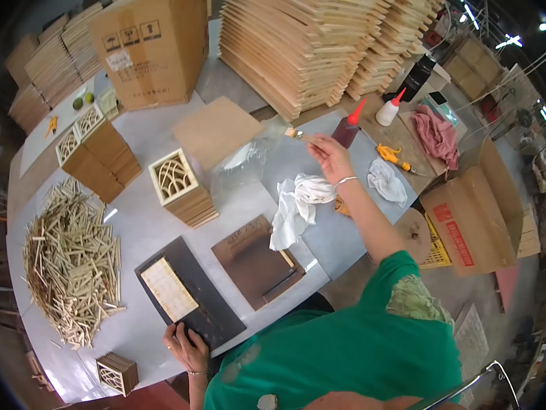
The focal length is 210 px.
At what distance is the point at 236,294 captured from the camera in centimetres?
43.0

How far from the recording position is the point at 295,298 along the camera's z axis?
0.444m

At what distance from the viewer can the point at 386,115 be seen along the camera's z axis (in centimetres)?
61.6

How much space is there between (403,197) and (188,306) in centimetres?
64.9

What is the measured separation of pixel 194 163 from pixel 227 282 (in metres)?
0.280

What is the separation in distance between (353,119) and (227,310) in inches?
22.11

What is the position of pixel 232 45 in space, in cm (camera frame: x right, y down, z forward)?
(-13.9, -53.7, 54.9)

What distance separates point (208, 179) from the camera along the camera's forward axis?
1.519ft

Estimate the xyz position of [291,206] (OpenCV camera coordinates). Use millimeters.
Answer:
(44, 4, 505)

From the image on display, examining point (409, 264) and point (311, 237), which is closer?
point (409, 264)

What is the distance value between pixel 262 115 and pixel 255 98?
0.214ft

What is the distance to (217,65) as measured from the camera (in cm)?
65.3

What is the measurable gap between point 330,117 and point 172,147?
49.7 centimetres

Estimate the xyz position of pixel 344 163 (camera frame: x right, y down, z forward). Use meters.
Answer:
(0.153, -0.090, 0.426)

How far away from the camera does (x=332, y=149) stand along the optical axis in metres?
0.433

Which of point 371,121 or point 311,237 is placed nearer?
point 311,237

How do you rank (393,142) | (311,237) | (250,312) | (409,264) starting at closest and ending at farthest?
(409,264), (250,312), (311,237), (393,142)

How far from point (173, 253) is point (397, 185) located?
0.639 meters

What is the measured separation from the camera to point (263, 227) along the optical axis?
477 mm

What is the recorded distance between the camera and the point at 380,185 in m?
0.545

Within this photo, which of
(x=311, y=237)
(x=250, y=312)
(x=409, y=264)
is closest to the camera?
(x=409, y=264)

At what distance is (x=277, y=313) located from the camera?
1.390 ft

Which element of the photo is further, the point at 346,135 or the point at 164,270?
the point at 346,135
